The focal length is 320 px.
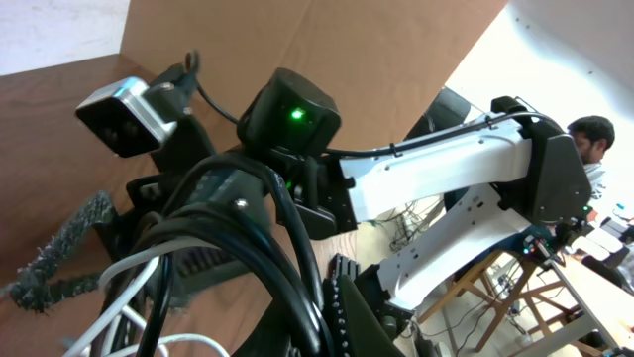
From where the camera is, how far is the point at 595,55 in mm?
3251

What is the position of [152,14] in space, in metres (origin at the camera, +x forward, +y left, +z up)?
(0.838, 0.440, 0.432)

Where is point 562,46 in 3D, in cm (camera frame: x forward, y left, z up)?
(327.1, -249.6, 136.3)

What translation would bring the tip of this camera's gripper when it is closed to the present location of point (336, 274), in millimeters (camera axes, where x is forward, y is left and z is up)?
(555, -35, -159)

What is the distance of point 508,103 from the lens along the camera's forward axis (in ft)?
1.106

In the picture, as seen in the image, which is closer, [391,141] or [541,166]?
[541,166]

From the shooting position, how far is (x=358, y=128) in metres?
0.929

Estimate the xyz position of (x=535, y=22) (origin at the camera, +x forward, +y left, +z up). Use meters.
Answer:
(3.222, -2.188, 1.584)

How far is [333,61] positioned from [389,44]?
0.490ft

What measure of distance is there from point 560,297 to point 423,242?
101.54 inches

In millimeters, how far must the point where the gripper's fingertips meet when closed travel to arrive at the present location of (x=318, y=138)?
182

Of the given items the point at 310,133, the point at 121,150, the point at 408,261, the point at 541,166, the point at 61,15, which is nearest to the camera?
the point at 121,150

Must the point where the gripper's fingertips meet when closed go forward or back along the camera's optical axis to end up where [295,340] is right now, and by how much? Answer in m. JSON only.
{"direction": "back", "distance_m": 0.026}

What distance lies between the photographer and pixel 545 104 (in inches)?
139.22

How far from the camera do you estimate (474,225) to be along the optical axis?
0.376m

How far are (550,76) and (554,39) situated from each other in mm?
377

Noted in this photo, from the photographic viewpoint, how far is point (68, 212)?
468 mm

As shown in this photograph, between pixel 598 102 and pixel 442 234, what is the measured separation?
425.7cm

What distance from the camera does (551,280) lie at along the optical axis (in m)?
2.289

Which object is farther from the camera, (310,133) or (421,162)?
(421,162)

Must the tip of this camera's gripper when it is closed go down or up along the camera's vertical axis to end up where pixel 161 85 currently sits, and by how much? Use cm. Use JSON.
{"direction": "up", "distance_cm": 9.3}

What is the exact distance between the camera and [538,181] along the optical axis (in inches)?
12.04

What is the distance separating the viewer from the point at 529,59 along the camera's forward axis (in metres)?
3.375

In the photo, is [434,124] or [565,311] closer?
[565,311]

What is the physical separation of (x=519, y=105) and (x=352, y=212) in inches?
8.20

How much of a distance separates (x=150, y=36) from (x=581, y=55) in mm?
4070

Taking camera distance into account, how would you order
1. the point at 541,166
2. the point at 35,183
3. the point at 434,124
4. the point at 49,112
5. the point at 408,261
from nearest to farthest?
the point at 541,166
the point at 408,261
the point at 35,183
the point at 49,112
the point at 434,124
